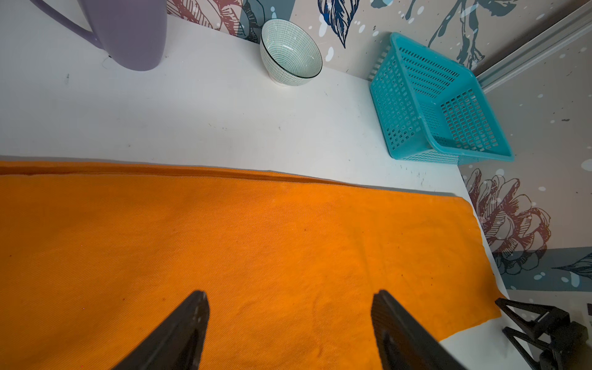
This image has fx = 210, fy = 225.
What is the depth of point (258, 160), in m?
0.31
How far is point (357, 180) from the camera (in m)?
0.39
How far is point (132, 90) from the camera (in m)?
0.26
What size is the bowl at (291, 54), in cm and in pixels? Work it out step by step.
Actual size ≈ 11.7 cm
Opposite edges: (272, 18), (304, 83)
Size in the image = √((304 - 272)² + (83 - 18)²) = 72 px
